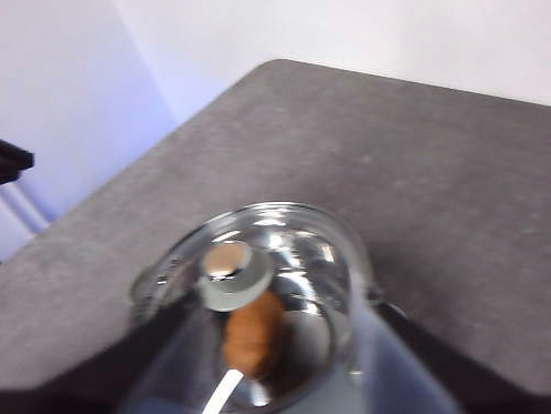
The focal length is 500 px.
Prompt: what depth is pixel (230,178) at
Response: 845mm

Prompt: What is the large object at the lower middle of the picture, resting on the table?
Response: It is a shiny metal pot or bowl.

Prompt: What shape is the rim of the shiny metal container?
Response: Round, like a circle

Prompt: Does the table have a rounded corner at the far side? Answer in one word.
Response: Yes

Prompt: Checking: how far is the potato seen at (253,336) from my camera right now?
Response: 476mm

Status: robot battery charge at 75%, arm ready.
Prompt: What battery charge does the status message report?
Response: 75%

